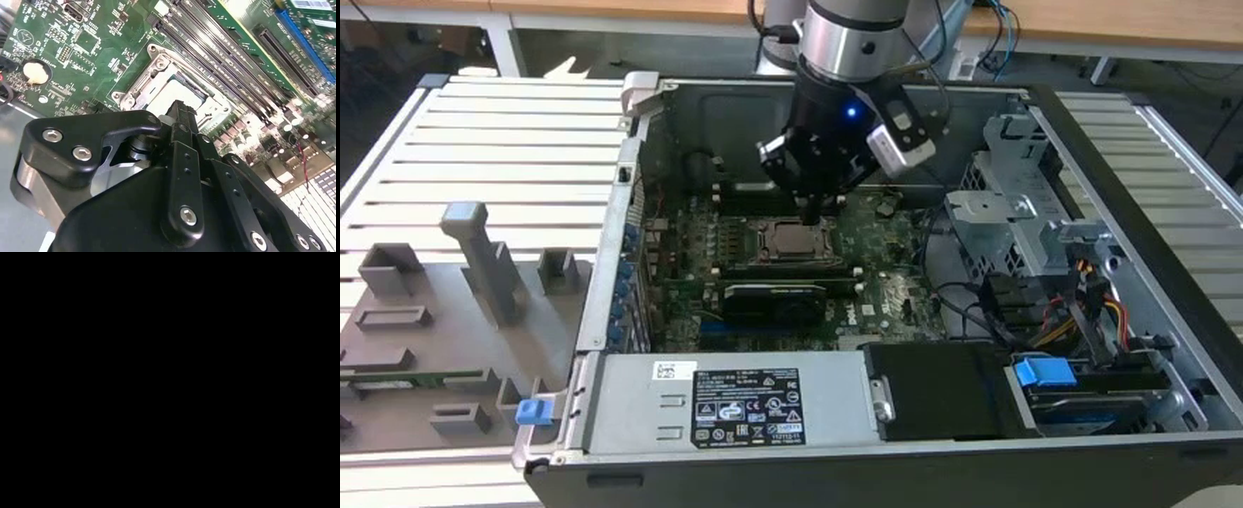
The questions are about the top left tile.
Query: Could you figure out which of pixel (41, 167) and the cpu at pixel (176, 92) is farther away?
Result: The cpu at pixel (176, 92).
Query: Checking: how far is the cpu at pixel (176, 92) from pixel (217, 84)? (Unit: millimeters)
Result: ~40 mm.
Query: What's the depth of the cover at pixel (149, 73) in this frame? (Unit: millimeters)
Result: ~182 mm.
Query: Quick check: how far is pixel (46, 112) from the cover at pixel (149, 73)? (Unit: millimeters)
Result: ~112 mm.
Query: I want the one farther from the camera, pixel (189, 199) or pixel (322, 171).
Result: Pixel (322, 171).
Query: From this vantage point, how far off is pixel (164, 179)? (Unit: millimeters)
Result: ~80 mm.
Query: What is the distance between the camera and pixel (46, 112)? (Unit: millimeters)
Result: ~205 mm.
